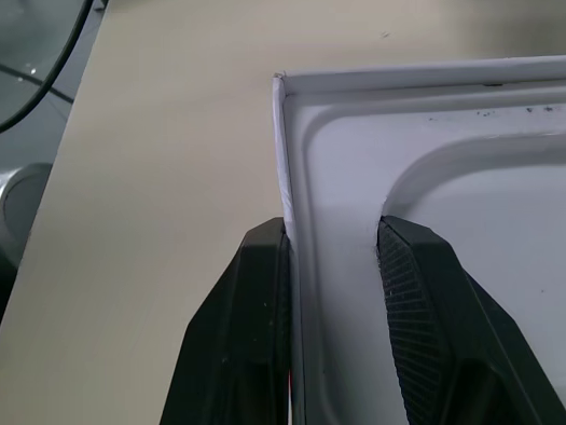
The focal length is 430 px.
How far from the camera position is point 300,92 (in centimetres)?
11.5

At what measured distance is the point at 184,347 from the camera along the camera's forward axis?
0.064 metres

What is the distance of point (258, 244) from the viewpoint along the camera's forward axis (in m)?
0.078

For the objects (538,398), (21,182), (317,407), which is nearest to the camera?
(538,398)

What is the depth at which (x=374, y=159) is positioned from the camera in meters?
0.109

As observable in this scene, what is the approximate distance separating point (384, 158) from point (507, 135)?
0.034 metres

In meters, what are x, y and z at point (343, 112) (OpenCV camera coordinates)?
(0.016, -0.027, 0.115)

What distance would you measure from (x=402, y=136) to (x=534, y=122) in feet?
0.121

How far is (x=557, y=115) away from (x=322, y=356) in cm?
9.1

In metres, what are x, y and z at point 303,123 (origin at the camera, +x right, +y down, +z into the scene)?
(0.006, -0.024, 0.113)

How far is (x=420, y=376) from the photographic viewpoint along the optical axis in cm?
6.8

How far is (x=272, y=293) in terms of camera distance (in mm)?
69

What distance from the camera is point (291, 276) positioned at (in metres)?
0.084

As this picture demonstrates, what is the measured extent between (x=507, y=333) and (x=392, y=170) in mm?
53

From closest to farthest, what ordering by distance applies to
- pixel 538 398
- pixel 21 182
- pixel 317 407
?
pixel 538 398, pixel 317 407, pixel 21 182

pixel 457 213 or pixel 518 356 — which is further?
pixel 457 213

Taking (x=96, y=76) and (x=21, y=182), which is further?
(x=21, y=182)

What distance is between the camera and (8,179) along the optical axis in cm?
29.1

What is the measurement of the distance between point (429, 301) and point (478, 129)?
65mm

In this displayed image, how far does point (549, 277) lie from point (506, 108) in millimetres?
46

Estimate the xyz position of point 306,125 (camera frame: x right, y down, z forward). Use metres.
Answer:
(0.006, -0.023, 0.113)

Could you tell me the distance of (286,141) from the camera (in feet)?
0.362

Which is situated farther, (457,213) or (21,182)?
(21,182)
